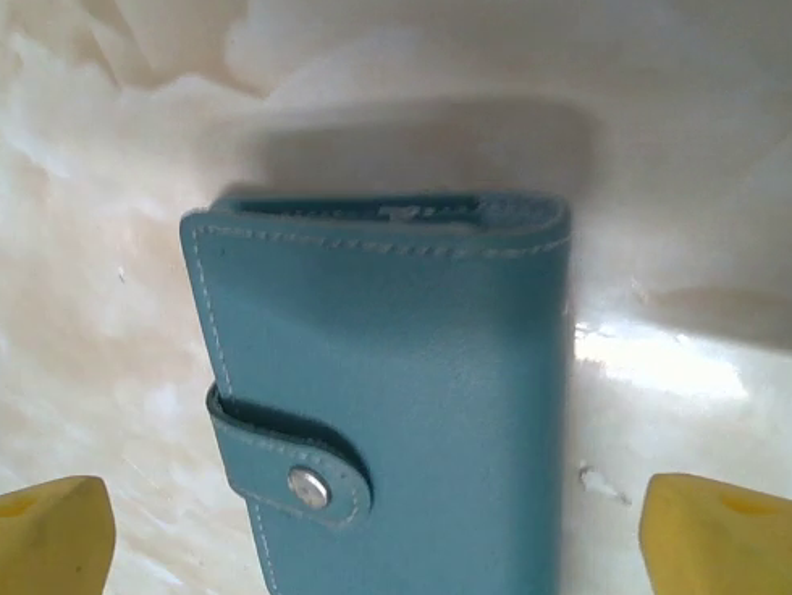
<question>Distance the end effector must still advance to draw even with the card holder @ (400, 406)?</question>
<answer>Roughly 2.0 centimetres ahead of the tips.</answer>
